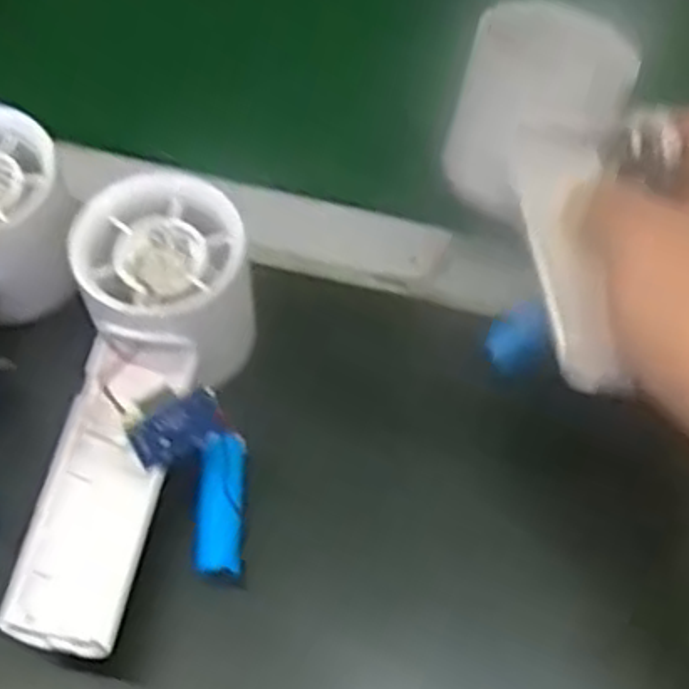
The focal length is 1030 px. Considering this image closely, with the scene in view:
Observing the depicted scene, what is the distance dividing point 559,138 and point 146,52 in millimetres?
394

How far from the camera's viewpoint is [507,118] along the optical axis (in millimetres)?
374

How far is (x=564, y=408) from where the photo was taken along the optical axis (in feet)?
1.281

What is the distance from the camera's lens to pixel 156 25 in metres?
0.682

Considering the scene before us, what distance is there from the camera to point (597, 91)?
14.61 inches

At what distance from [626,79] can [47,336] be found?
0.753ft

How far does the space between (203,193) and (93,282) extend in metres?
0.049

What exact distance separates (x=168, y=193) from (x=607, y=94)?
15.5 centimetres

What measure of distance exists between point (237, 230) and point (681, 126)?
145 millimetres

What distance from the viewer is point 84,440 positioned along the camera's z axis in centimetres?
33.7

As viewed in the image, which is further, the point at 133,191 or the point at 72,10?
the point at 72,10

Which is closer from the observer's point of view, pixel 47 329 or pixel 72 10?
pixel 47 329

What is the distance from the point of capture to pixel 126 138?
27.60 inches

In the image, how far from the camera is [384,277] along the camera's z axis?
403 mm

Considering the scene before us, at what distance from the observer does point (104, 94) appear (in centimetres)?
68.1

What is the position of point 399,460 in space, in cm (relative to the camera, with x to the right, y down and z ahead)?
(2.1, 4.3, 37.9)

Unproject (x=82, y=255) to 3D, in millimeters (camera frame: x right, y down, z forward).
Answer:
(-87, -28, 349)

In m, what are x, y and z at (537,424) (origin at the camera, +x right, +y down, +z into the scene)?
(0.073, 0.031, 0.390)

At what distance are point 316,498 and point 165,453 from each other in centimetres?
6.7

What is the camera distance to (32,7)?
1.969 ft
